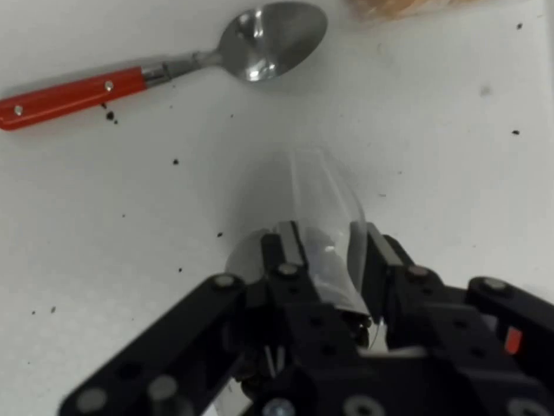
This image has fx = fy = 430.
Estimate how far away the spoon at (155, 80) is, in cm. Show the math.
Physical span: about 18.6 cm
Endpoints: (17, 129), (327, 20)
Apparent span = sqrt((327 - 17)^2 + (129 - 20)^2) = 329 px
Distance from the camera = focal length * physical span / apparent span = 430 * 18.6 / 329 = 24.3 cm
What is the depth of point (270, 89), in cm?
26.7
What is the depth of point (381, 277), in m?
0.138
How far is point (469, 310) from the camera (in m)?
0.104
